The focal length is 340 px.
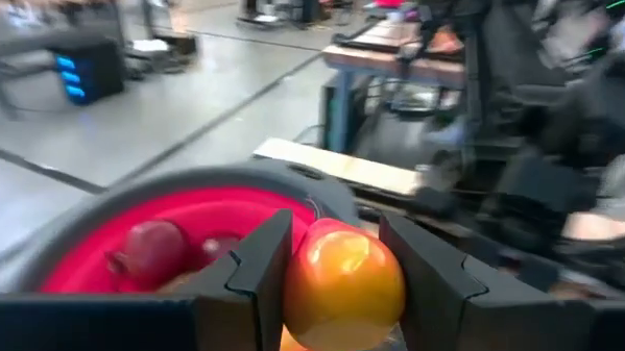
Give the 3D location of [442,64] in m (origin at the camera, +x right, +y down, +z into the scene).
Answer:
(0.522, -0.447, 1.351)

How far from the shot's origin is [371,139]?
2.439 metres

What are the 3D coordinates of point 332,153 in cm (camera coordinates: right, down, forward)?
(4.2, -4.7, 72.8)

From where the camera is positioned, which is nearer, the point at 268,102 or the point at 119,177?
the point at 119,177

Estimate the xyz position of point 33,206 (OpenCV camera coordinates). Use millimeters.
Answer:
(-1536, 173, 1823)

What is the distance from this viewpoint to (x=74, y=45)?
276.0 cm

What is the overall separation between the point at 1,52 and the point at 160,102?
3.826 feet

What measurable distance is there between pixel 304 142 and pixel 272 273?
2.521 meters

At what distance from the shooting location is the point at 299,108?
308.6 centimetres

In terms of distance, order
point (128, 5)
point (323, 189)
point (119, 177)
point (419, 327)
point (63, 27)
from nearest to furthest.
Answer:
point (419, 327)
point (323, 189)
point (119, 177)
point (63, 27)
point (128, 5)

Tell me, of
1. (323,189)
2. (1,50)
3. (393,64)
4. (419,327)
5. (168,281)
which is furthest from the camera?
(1,50)

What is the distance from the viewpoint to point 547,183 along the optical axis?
249 millimetres

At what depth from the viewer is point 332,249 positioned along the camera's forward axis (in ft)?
0.275

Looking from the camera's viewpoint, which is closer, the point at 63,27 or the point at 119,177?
the point at 119,177

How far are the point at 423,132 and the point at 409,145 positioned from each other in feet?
0.896

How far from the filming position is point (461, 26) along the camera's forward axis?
19.84 inches

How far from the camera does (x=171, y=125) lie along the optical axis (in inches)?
106.93

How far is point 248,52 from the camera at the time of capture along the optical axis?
451.8 centimetres

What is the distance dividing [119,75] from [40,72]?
2.037 feet

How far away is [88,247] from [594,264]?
21.70 inches

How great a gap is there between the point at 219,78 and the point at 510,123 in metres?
3.691

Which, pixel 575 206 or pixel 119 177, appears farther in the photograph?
pixel 119 177

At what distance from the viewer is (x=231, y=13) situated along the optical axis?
18.355ft
